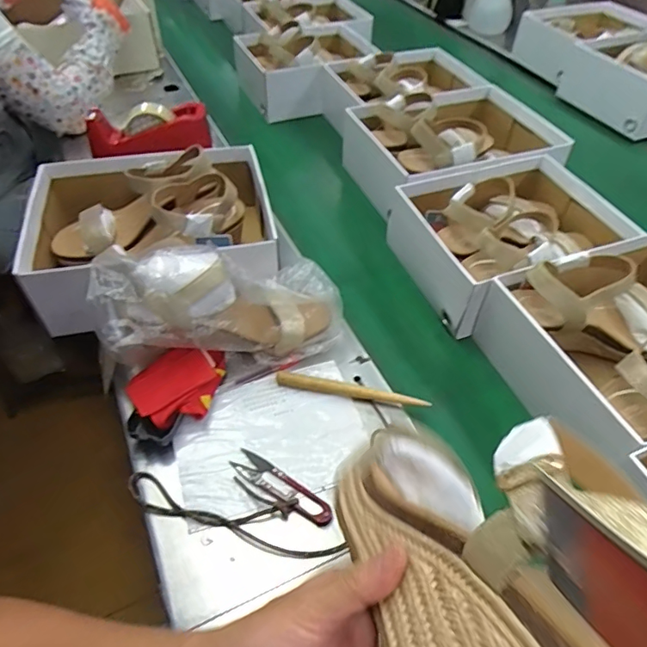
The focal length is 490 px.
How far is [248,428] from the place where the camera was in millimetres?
556

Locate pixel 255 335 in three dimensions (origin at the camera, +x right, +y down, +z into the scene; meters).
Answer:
(-0.079, 0.015, 0.580)

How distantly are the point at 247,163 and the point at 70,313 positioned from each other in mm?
352

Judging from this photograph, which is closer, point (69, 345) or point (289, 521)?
point (289, 521)

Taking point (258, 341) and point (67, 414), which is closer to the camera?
point (258, 341)

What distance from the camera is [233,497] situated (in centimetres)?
50.0

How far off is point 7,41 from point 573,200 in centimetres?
94.9

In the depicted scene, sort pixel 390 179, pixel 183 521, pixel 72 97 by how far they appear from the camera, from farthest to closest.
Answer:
1. pixel 72 97
2. pixel 390 179
3. pixel 183 521

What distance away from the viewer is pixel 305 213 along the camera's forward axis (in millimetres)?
860

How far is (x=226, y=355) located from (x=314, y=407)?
0.12 meters

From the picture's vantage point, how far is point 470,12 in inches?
55.49

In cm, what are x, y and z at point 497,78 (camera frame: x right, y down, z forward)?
(41.2, -57.9, 117.1)

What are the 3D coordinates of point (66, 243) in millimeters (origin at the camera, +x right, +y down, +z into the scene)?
(-361, -112, 696)

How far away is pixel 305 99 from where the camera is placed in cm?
104.8

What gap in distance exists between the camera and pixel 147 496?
1.633 ft

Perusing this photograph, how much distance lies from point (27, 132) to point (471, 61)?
1.05m

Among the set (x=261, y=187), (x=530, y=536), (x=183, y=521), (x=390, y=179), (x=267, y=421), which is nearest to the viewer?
(x=530, y=536)

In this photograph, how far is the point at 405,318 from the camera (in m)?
0.68

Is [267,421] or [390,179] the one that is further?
[390,179]

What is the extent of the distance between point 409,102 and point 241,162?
318 mm

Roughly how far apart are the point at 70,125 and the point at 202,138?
326 mm

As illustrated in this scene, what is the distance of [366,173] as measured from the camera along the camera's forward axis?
81.0 centimetres

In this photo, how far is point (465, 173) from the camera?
29.14 inches
